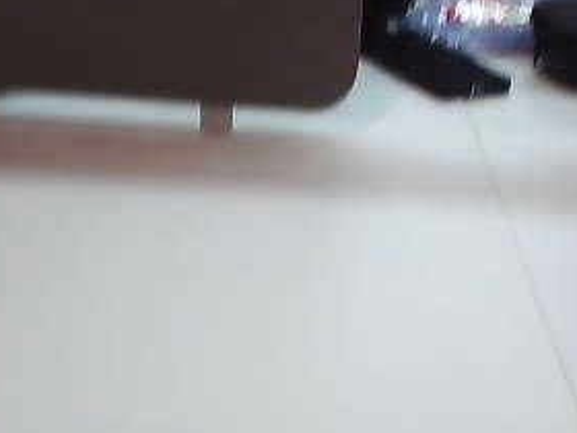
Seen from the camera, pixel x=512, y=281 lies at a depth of 52.2 centimeters.
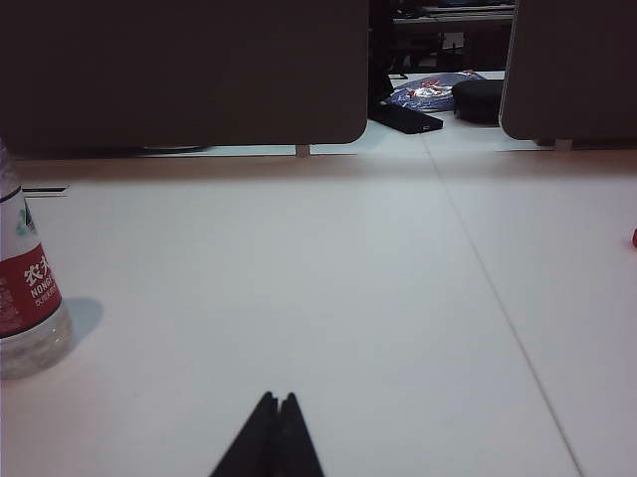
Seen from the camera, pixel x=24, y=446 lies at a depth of 27.3 centimeters.
